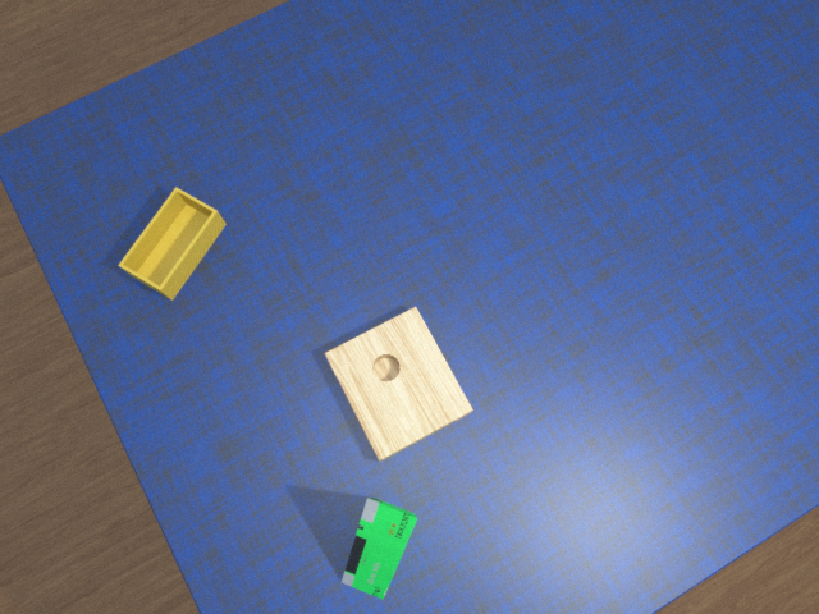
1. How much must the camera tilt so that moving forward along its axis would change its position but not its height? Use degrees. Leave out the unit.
75
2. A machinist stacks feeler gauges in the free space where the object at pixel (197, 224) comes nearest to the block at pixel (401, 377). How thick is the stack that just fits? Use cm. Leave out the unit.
18
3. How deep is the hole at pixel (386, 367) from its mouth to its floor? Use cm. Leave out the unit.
2
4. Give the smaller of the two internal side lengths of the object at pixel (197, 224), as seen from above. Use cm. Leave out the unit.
5
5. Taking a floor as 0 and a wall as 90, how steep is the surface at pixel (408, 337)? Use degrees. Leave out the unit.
0
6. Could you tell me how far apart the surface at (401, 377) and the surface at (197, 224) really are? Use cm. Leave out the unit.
28
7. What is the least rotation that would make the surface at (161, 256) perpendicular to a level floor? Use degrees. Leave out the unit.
90
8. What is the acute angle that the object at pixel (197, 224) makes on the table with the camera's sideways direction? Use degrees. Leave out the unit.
60
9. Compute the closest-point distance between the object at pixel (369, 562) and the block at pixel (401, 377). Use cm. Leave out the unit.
3
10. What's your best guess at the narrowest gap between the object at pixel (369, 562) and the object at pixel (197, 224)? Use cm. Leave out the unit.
30
